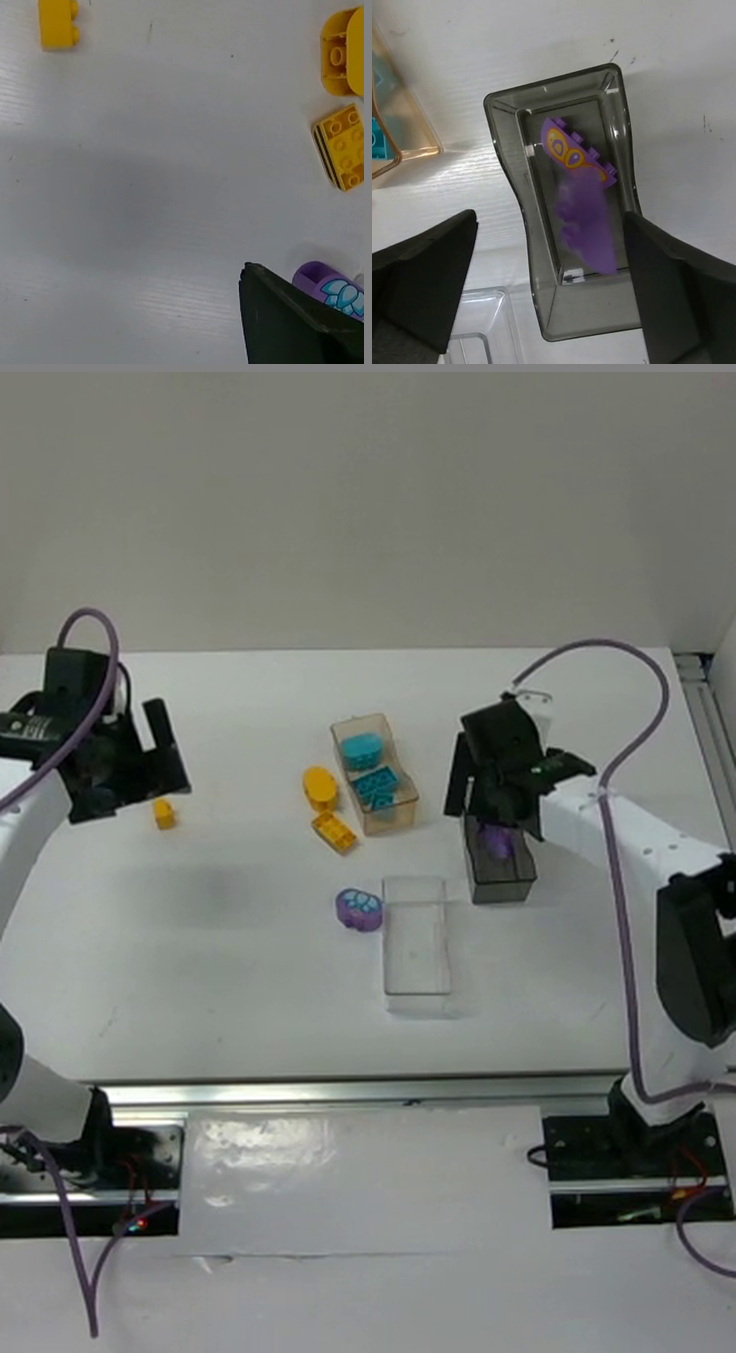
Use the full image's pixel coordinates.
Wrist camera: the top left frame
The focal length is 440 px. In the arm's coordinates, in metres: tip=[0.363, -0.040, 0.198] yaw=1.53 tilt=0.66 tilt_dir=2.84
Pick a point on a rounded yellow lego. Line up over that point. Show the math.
Rounded yellow lego: pixel (360, 49)
Spot straight below the gripper: (67, 186)
Gap right in the picture ≈ 0.205 m
Gap up in the picture ≈ 0.099 m
Picture right, in the arm's axes = (cos(yaw), sin(yaw)) = (cos(1.53), sin(1.53)) = (0.041, 0.999)
Picture up, in the arm's axes = (-sin(yaw), cos(yaw)) = (-0.999, 0.041)
Move = gap right × picture right + gap up × picture up = 0.205 × (0.041, 0.999) + 0.099 × (-0.999, 0.041) = (-0.090, 0.209) m
Target = tip + move = (0.363, -0.040) + (-0.090, 0.209) = (0.273, 0.169) m
Distance to move = √((-0.090)² + 0.209²) = 0.228 m
Lined up before moving (within 0.02 m)? 0.228 ≥ 0.02, so no
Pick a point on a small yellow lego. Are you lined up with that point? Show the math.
Small yellow lego: pixel (59, 19)
Spot straight below the gripper: (67, 186)
Gap right in the picture ≈ -0.005 m
Gap up in the picture ≈ 0.109 m
Picture right, in the arm's axes = (cos(yaw), sin(yaw)) = (cos(1.53), sin(1.53)) = (0.041, 0.999)
Picture up, in the arm's axes = (-sin(yaw), cos(yaw)) = (-0.999, 0.041)
Move = gap right × picture right + gap up × picture up = -0.005 × (0.041, 0.999) + 0.109 × (-0.999, 0.041) = (-0.109, -0.001) m
Target = tip + move = (0.363, -0.040) + (-0.109, -0.001) = (0.254, -0.041) m
Distance to move = √((-0.109)² + (-0.001)²) = 0.109 m
Lined up (within 0.02 m)? 0.109 ≥ 0.02, so no
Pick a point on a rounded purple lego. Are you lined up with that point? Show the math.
Rounded purple lego: pixel (329, 289)
Spot straight below the gripper: (67, 186)
Gap right in the picture ≈ 0.212 m
Gap up in the picture ≈ -0.086 m
Picture right, in the arm's axes = (cos(yaw), sin(yaw)) = (cos(1.53), sin(1.53)) = (0.041, 0.999)
Picture up, in the arm's axes = (-sin(yaw), cos(yaw)) = (-0.999, 0.041)
Move = gap right × picture right + gap up × picture up = 0.212 × (0.041, 0.999) + (-0.086) × (-0.999, 0.041) = (0.095, 0.208) m
Target = tip + move = (0.363, -0.040) + (0.095, 0.208) = (0.458, 0.168) m
Distance to move = √(0.095² + 0.208²) = 0.229 m
Lined up (within 0.02 m)? 0.229 ≥ 0.02, so no
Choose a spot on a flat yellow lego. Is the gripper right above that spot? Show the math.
Flat yellow lego: pixel (345, 147)
Spot straight below the gripper: (67, 186)
Gap right in the picture ≈ 0.214 m
Gap up in the picture ≈ 0.030 m
Picture right, in the arm's axes = (cos(yaw), sin(yaw)) = (cos(1.53), sin(1.53)) = (0.041, 0.999)
Picture up, in the arm's axes = (-sin(yaw), cos(yaw)) = (-0.999, 0.041)
Move = gap right × picture right + gap up × picture up = 0.214 × (0.041, 0.999) + 0.030 × (-0.999, 0.041) = (-0.021, 0.215) m
Target = tip + move = (0.363, -0.040) + (-0.021, 0.215) = (0.342, 0.175) m
Distance to move = √((-0.021)² + 0.215²) = 0.216 m
Lined up (within 0.02 m)? 0.216 ≥ 0.02, so no
